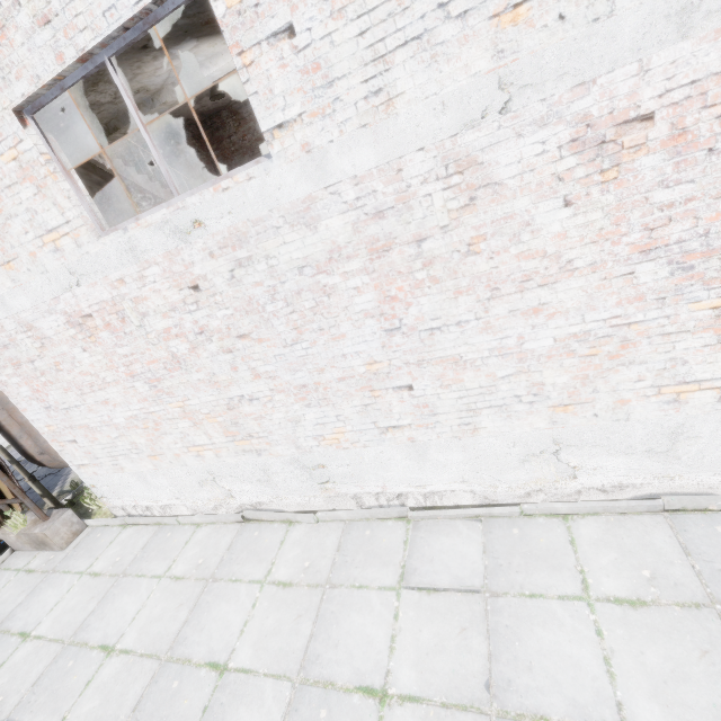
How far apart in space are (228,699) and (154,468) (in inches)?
150

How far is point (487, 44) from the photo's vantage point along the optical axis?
2.67 m

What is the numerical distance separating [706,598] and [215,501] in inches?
262

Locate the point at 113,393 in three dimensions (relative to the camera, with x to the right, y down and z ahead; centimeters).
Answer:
(-392, 53, 571)

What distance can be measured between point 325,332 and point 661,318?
3.31 metres

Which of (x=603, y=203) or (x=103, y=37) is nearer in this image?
(x=603, y=203)

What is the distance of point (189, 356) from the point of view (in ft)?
16.2

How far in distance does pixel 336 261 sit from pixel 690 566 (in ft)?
15.4

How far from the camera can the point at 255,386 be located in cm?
492

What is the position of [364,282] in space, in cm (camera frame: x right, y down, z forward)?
(4, -83, 381)

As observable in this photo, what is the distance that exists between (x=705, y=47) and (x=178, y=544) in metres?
8.63

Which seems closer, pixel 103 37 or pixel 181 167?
pixel 103 37

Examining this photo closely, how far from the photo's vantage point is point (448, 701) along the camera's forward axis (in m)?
3.31

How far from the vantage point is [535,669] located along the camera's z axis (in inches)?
130

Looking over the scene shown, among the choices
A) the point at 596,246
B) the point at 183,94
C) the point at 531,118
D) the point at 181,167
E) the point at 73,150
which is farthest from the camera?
the point at 181,167

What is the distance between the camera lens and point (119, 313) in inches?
191

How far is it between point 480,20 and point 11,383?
8302 millimetres

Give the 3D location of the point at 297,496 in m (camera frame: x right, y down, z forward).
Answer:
(-1.02, 2.22, 5.89)

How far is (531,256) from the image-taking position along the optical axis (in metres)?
3.30

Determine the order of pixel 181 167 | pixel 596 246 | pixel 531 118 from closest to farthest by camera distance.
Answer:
pixel 531 118, pixel 596 246, pixel 181 167

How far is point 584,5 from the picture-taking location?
246 centimetres

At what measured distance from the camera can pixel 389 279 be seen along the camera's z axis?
373 centimetres

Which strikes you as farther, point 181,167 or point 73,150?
point 181,167
